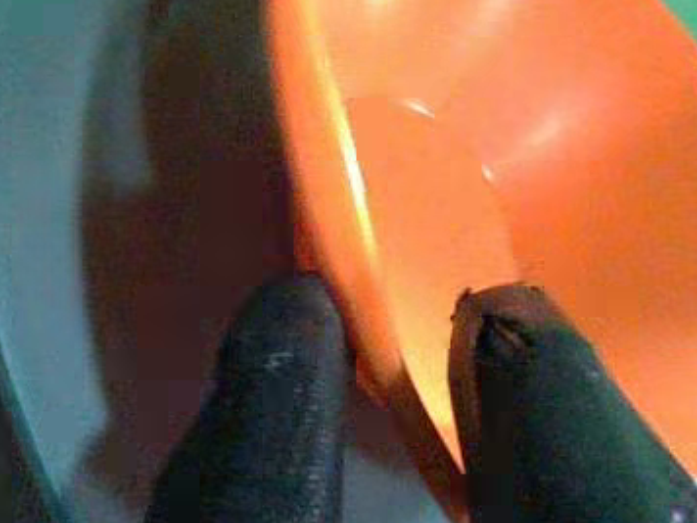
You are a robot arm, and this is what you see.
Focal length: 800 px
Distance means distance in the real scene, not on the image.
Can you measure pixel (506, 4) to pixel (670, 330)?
3.8 inches
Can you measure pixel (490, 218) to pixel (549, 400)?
5.6 inches
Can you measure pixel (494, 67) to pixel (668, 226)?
2.6 inches
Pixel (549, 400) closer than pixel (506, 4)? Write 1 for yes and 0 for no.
1
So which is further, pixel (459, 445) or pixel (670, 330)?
Pixel (670, 330)
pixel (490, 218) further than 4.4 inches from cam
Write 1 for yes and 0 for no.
1
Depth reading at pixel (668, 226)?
8.7 inches
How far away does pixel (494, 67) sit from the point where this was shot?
8.2 inches
